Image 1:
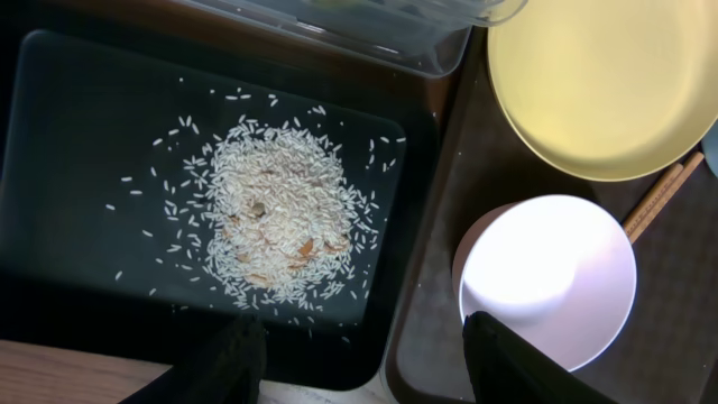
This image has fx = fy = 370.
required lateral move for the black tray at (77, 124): left
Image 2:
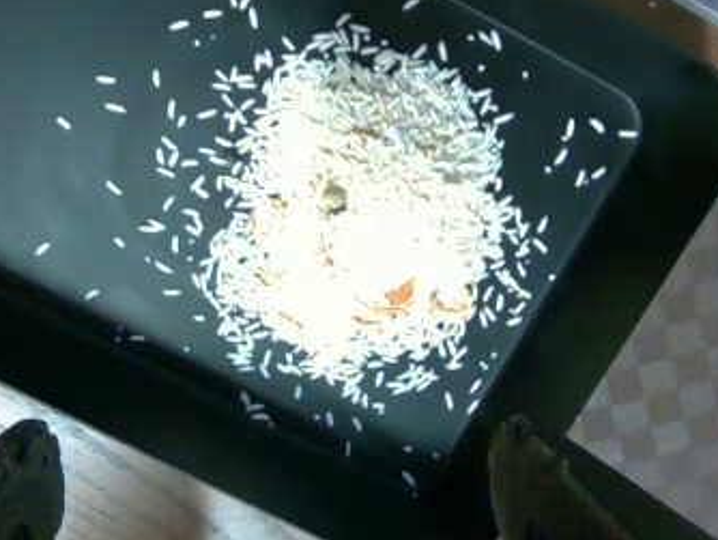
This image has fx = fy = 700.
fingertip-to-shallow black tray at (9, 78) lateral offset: left by 91 millimeters
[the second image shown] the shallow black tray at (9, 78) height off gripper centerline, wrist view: up by 5 millimeters
